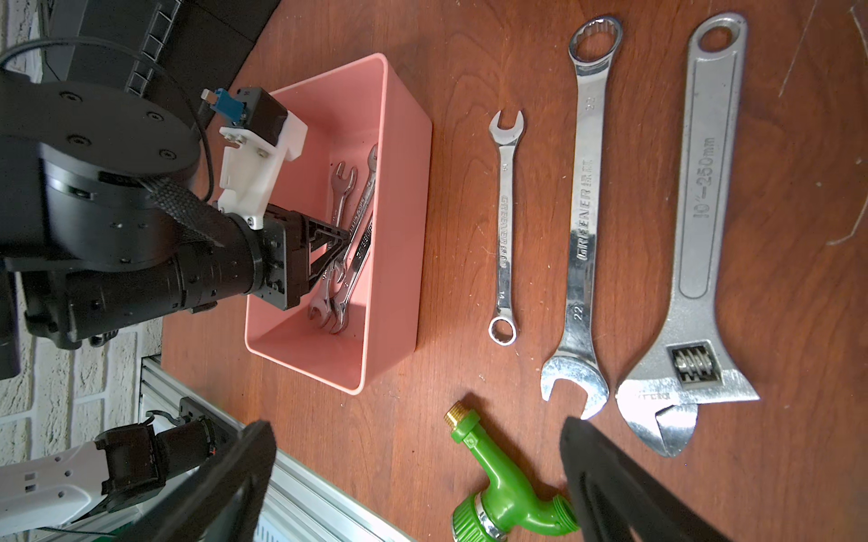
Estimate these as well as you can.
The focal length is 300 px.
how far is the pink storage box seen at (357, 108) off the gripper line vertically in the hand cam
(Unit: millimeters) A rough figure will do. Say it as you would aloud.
up: eighty-five millimetres
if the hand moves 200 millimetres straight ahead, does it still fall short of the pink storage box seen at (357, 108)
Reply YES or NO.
YES
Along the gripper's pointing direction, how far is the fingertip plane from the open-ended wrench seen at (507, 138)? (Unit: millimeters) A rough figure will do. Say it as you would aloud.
two hundred two millimetres
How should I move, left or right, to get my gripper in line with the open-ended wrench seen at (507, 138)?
right
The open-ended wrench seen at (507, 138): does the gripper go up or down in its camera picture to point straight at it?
up
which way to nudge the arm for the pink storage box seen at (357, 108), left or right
left
